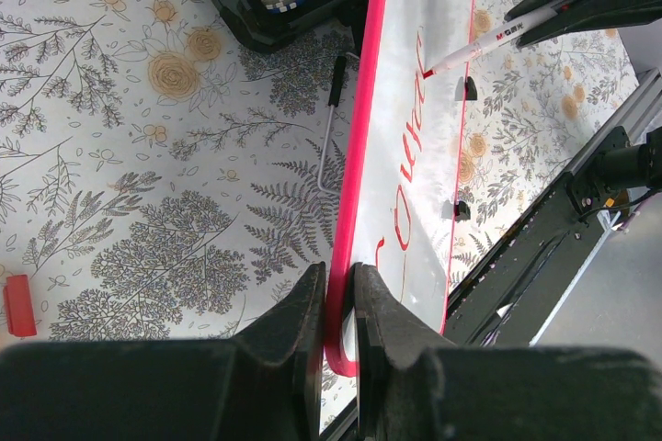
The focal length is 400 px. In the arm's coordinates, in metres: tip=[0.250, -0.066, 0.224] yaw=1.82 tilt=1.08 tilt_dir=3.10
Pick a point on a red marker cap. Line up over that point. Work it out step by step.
Red marker cap: pixel (17, 294)
Going straight down, the gripper lands at: (228, 276)
Error right in the image: about -0.140 m
Error up in the image: about -0.013 m
Image right, in the arm's axes = (cos(yaw), sin(yaw)) = (cos(1.82), sin(1.82)) = (-0.247, 0.969)
Image up, in the arm's axes = (-sin(yaw), cos(yaw)) = (-0.969, -0.247)
Move = error right * image right + error up * image up = -0.140 * (-0.247, 0.969) + (-0.013) * (-0.969, -0.247) = (0.047, -0.132) m
Goal = tip + move = (0.250, -0.066) + (0.047, -0.132) = (0.297, -0.198) m
Length of the move = sqrt(0.047^2 + (-0.132)^2) = 0.140 m
Lined up before the move (within 0.02 m)? 0.140 >= 0.02, so no
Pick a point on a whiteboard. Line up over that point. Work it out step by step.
Whiteboard: pixel (395, 218)
Going straight down, the gripper lands at: (228, 276)
Error right in the image: about 0.043 m
Error up in the image: about 0.028 m
Image right, in the arm's axes = (cos(yaw), sin(yaw)) = (cos(1.82), sin(1.82)) = (-0.247, 0.969)
Image up, in the arm's axes = (-sin(yaw), cos(yaw)) = (-0.969, -0.247)
Move = error right * image right + error up * image up = 0.043 * (-0.247, 0.969) + 0.028 * (-0.969, -0.247) = (-0.038, 0.035) m
Goal = tip + move = (0.250, -0.066) + (-0.038, 0.035) = (0.212, -0.031) m
Length of the move = sqrt((-0.038)^2 + 0.035^2) = 0.052 m
Lined up before the move (within 0.02 m)? 0.052 >= 0.02, so no
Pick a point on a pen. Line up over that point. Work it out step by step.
Pen: pixel (515, 28)
Going straight down, the gripper lands at: (228, 276)
Error right in the image: about 0.108 m
Error up in the image: about 0.138 m
Image right, in the arm's axes = (cos(yaw), sin(yaw)) = (cos(1.82), sin(1.82)) = (-0.247, 0.969)
Image up, in the arm's axes = (-sin(yaw), cos(yaw)) = (-0.969, -0.247)
Move = error right * image right + error up * image up = 0.108 * (-0.247, 0.969) + 0.138 * (-0.969, -0.247) = (-0.160, 0.071) m
Goal = tip + move = (0.250, -0.066) + (-0.160, 0.071) = (0.090, 0.005) m
Length of the move = sqrt((-0.160)^2 + 0.071^2) = 0.175 m
Lined up before the move (within 0.02 m)? 0.175 >= 0.02, so no
